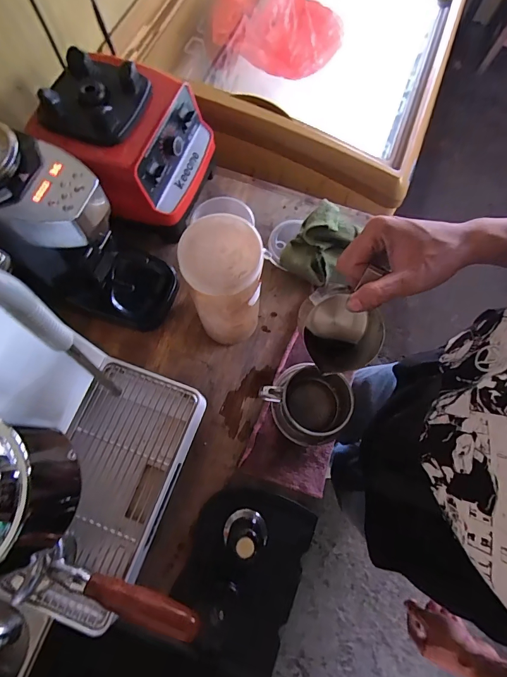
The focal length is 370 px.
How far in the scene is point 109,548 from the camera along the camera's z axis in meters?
0.452

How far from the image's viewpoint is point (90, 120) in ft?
1.598

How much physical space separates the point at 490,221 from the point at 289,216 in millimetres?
380

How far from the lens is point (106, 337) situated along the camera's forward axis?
59.0cm

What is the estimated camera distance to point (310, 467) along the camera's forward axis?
0.524 m

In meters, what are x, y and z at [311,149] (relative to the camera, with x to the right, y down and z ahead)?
(0.109, -0.351, 0.697)

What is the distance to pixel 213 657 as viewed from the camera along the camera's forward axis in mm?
444

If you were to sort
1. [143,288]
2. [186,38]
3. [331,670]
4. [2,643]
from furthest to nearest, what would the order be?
1. [331,670]
2. [186,38]
3. [143,288]
4. [2,643]

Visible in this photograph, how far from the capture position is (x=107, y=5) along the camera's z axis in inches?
44.16

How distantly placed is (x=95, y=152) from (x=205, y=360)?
0.318 m

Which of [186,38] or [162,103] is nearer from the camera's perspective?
[162,103]

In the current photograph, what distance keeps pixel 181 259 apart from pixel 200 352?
0.675ft

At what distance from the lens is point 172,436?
0.503 metres

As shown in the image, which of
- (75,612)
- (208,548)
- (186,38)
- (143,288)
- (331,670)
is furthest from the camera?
(331,670)

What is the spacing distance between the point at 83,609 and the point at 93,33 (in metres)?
0.843

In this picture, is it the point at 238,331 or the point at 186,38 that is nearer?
the point at 238,331

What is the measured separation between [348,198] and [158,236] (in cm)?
39.5

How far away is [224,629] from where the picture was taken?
17.56 inches

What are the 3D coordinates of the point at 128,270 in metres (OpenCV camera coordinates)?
(-0.188, -0.102, 0.561)

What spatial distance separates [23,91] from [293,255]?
477 millimetres

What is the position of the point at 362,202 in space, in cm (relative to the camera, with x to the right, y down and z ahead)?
(22.0, -27.5, 75.7)

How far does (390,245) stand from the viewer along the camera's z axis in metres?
0.316

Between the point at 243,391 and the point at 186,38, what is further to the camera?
the point at 186,38
